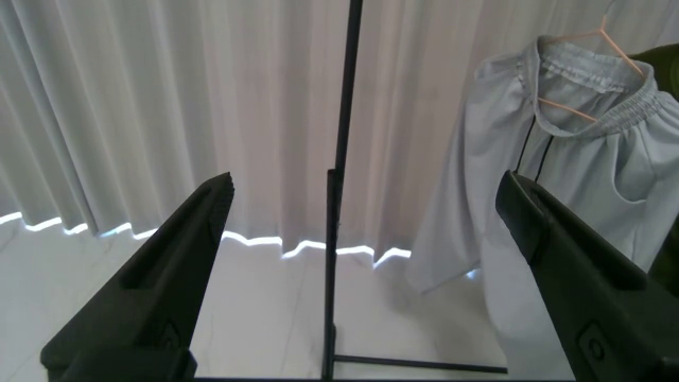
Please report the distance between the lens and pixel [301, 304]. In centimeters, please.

135.5 centimeters

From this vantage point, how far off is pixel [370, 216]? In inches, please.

61.6 inches

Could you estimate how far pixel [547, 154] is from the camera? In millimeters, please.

633 millimeters

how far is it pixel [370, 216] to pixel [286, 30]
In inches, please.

33.1 inches

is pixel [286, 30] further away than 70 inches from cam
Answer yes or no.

No

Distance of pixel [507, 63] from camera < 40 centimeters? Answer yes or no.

No

